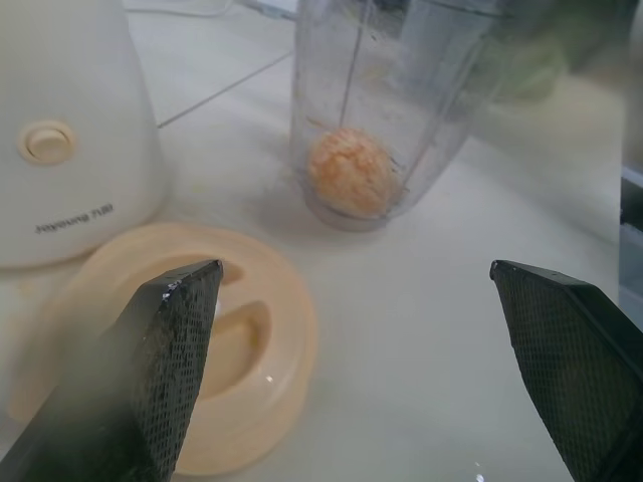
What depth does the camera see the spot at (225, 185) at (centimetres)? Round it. 29 centimetres.
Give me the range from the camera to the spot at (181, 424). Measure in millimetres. 72 millimetres.
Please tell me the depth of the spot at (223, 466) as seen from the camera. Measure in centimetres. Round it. 17 centimetres.
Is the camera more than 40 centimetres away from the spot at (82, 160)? No.
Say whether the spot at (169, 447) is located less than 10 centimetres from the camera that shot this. Yes.
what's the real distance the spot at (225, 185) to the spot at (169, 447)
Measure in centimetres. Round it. 24 centimetres.
